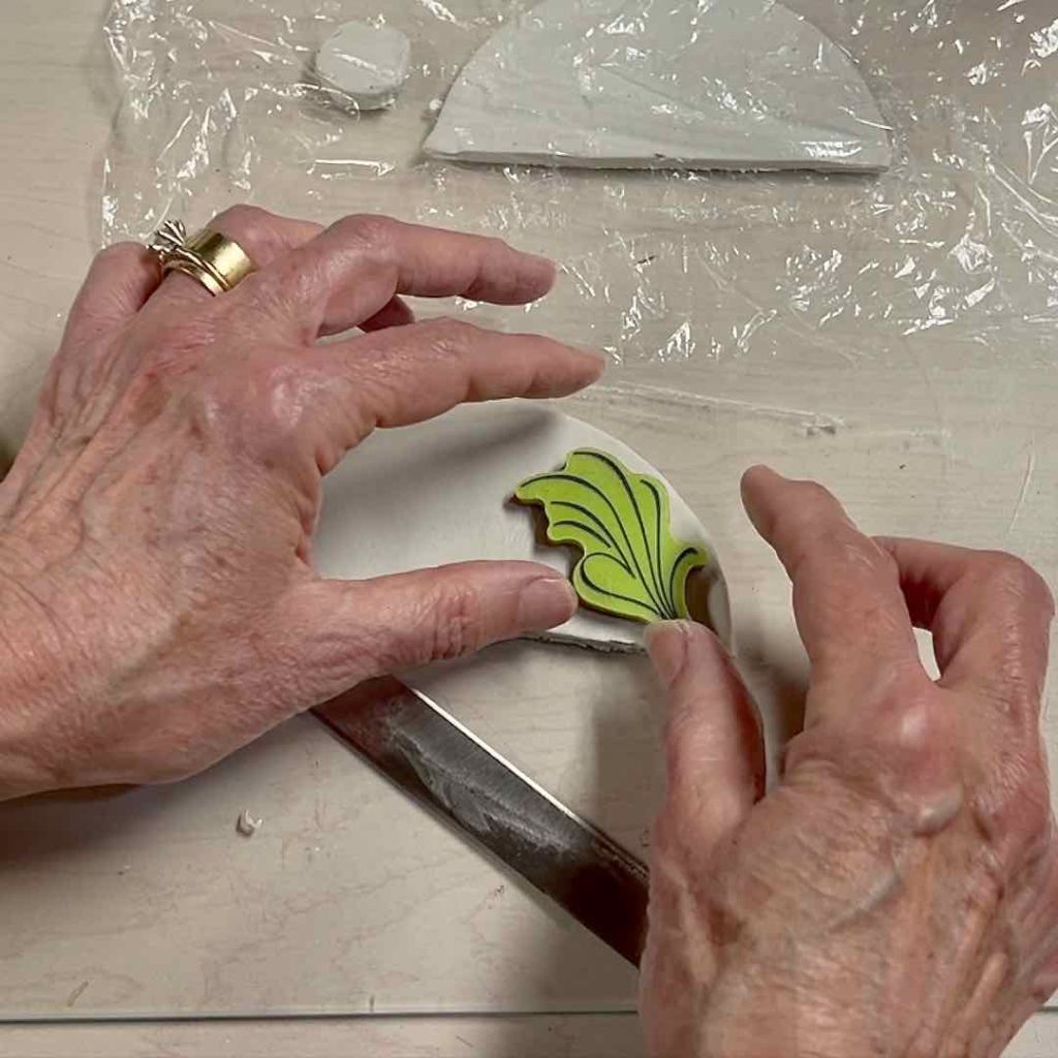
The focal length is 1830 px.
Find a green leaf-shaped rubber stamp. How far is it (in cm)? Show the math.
Location: (616, 535)
Edges: (563, 468), (681, 616)
Span in pixels = sqrt((681 - 563)^2 + (616 - 468)^2) = 189 px
Actual span: about 4.4 cm
Depth = focal length * actual span / span in pixels = 1830 * 4.4 / 189 = 42.6 cm
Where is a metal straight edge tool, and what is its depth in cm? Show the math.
Location: (497, 807)
Edges: (348, 693), (644, 922)
Span in pixels = sqrt((644 - 348)^2 + (922 - 693)^2) = 374 px
Actual span: about 8.4 cm
Depth = focal length * actual span / span in pixels = 1830 * 8.4 / 374 = 41.1 cm
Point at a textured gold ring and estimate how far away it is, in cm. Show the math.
Location: (201, 256)
Edges: (153, 237), (249, 274)
Span in pixels = sqrt((249 - 153)^2 + (274 - 237)^2) = 103 px
Actual span: about 2.3 cm
Depth = focal length * actual span / span in pixels = 1830 * 2.3 / 103 = 40.9 cm
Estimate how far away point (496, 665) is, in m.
0.43
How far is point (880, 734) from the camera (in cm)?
35.5
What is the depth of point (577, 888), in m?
0.41
